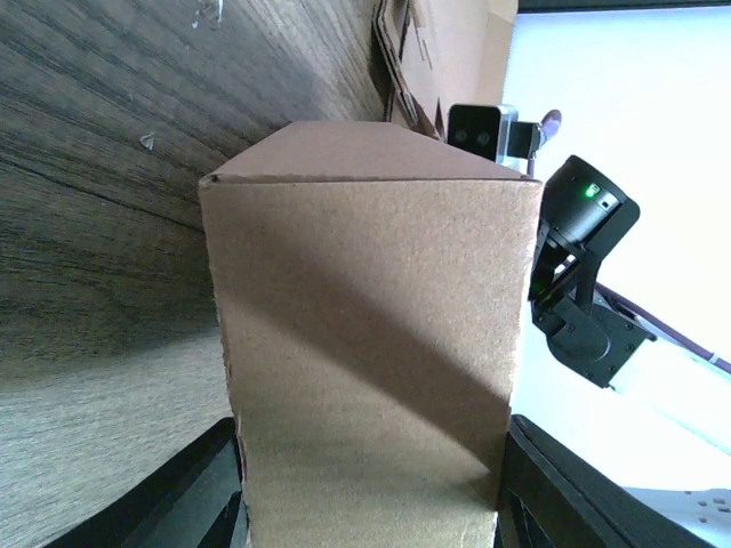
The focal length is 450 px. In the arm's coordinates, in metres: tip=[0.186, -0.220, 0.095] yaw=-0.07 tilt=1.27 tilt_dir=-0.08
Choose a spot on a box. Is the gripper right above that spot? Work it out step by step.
Box: at (371, 246)
Going straight down, the gripper lands at: (54, 366)
Gap right in the image: about -0.009 m (measured parallel to the ground, though from here the point appears right of the landing spot)
Gap up in the image: about 0.048 m
Image right, in the arm's axes = (cos(yaw), sin(yaw)) = (cos(-0.07), sin(-0.07)) = (0.998, -0.070)
Image up, in the arm's axes = (-sin(yaw), cos(yaw)) = (0.070, 0.998)
Move = gap right * image right + gap up * image up = -0.009 * (0.998, -0.070) + 0.048 * (0.070, 0.998) = (-0.006, 0.049) m
Target = tip + move = (0.186, -0.220) + (-0.006, 0.049) = (0.180, -0.171) m
Length of the move = sqrt((-0.006)^2 + 0.049^2) = 0.049 m
Lined up (within 0.02 m)? 0.049 >= 0.02, so no
